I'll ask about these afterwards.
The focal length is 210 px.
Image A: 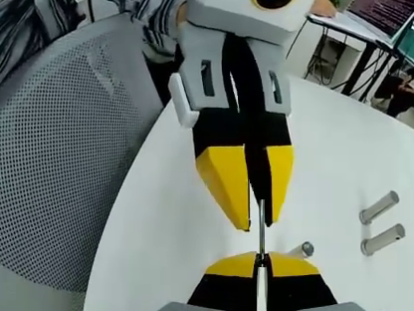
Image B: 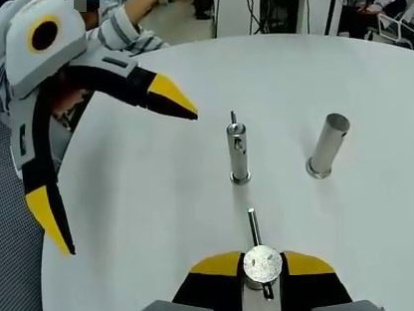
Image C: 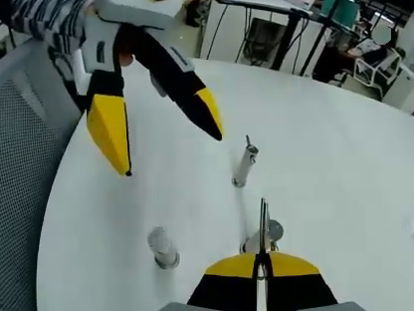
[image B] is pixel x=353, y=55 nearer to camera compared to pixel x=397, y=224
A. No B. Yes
A

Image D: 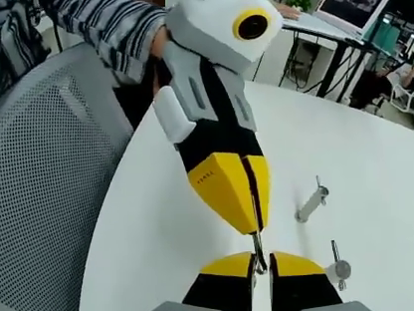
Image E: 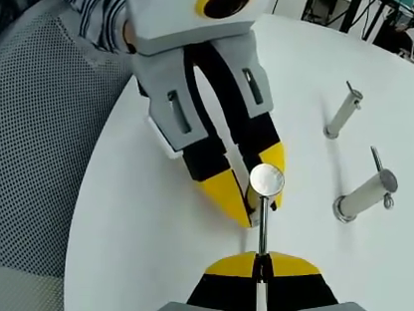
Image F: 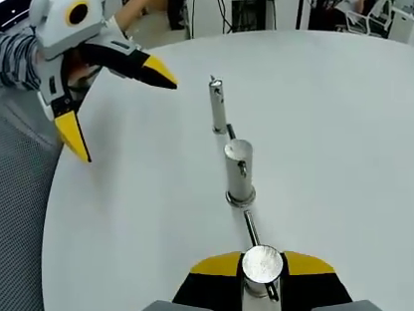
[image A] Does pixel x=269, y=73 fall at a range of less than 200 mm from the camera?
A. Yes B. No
A

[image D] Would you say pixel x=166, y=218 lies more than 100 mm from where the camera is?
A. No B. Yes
B

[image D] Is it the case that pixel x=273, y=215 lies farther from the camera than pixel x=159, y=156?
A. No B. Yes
A

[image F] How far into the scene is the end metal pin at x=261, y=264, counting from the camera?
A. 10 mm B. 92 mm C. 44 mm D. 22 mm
B

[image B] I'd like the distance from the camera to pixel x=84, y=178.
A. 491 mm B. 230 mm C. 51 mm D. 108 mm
B

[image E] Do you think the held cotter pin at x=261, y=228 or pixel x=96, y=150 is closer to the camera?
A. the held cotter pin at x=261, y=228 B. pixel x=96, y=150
A

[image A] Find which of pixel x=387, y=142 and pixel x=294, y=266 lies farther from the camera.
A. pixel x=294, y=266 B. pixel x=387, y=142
B

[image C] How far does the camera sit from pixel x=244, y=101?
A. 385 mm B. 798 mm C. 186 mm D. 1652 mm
A

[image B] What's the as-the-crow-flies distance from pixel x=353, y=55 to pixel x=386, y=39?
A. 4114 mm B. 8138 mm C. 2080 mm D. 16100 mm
C

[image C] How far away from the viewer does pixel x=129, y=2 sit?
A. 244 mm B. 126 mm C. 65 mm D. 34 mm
B

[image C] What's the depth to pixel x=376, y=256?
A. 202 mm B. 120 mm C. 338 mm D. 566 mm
A

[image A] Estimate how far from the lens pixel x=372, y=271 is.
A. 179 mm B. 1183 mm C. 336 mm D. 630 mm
A

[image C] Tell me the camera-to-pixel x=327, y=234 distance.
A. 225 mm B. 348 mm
A

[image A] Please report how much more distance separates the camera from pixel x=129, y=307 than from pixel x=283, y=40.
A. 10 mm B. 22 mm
B

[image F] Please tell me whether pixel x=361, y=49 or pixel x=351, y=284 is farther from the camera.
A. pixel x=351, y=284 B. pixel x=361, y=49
B

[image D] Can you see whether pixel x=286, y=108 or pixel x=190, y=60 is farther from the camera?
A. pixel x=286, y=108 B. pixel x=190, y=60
A

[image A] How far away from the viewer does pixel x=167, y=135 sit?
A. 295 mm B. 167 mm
A

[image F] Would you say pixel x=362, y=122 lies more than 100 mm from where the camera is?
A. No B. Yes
B

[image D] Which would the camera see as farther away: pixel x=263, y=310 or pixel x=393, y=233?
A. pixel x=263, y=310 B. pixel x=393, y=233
B

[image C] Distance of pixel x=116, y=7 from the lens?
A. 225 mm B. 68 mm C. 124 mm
C

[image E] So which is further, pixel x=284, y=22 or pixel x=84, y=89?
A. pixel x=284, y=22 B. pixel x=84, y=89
A

